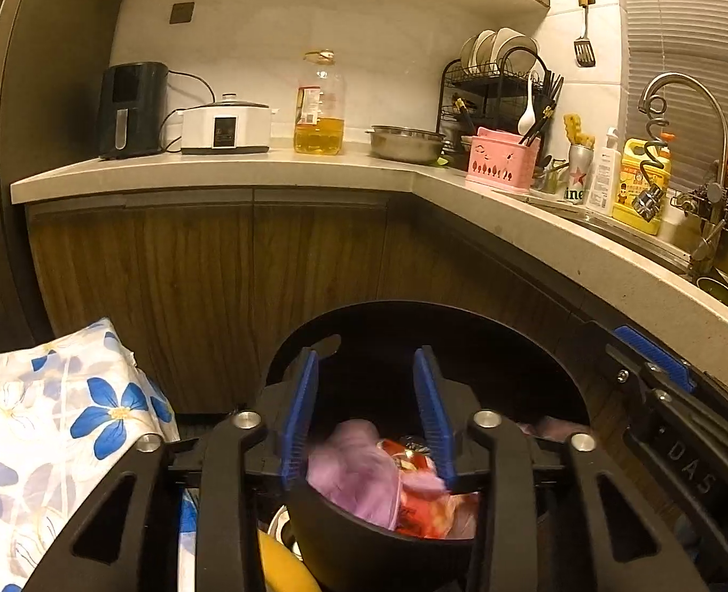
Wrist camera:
Length of the straight line joining the point at x=468, y=199 and the point at x=282, y=426?
[1] 49 centimetres [2] 81 centimetres
Answer: 1
distance from camera to the point at x=364, y=83?
[1] 53 centimetres [2] 106 centimetres
Answer: 2
What distance separates the point at x=535, y=18 from the point at x=364, y=83?
[1] 13 centimetres [2] 76 centimetres [3] 42 centimetres [4] 23 centimetres
Answer: 2
Depth estimate for the point at x=82, y=265, please.
[1] 113 centimetres [2] 225 centimetres [3] 56 centimetres [4] 28 centimetres
Answer: 3
How much is the distance from the point at x=82, y=265 to the point at x=594, y=330?
[1] 147 centimetres [2] 89 centimetres [3] 54 centimetres [4] 33 centimetres
Answer: 2
